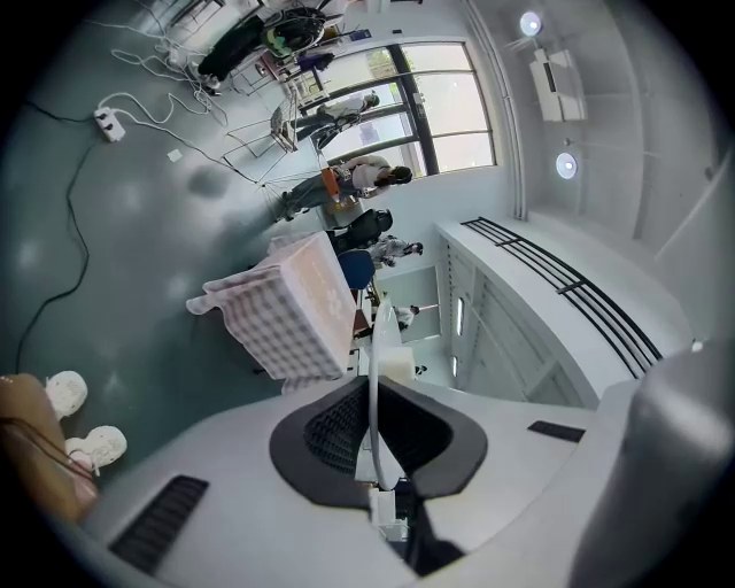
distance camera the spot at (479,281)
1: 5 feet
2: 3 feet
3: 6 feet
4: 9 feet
4
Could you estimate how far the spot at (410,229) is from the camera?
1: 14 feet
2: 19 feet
1
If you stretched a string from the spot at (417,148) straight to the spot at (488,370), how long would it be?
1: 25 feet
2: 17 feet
2
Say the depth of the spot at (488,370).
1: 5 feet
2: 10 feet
2
